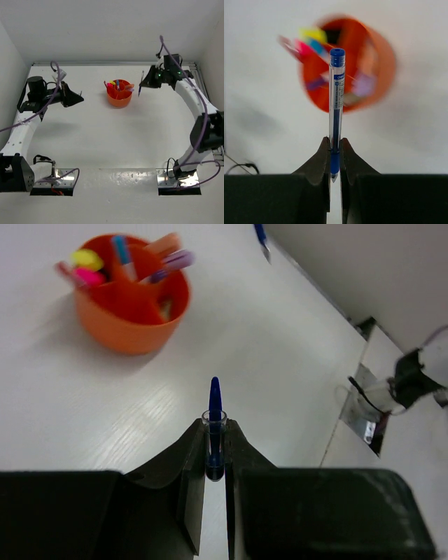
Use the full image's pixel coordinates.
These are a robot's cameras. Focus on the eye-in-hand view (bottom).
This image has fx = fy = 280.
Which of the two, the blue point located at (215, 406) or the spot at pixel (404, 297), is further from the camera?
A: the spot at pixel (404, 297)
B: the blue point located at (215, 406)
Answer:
A
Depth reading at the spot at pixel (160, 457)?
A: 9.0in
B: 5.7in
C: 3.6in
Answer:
C
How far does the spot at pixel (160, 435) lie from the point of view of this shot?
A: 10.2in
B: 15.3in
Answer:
B
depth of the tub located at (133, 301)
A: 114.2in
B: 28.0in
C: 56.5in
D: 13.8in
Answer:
D
